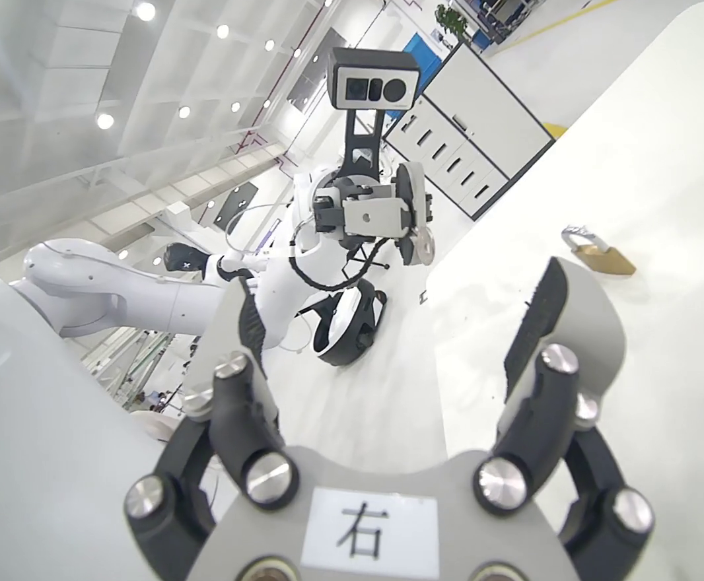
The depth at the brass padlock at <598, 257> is 0.245 meters.
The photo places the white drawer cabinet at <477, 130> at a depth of 1.624 meters.
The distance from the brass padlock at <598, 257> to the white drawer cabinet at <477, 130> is 1.697 meters.
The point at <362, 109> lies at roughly 0.227 meters from the camera.
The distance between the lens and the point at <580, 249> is 0.258 meters.
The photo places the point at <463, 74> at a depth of 1.505 meters.
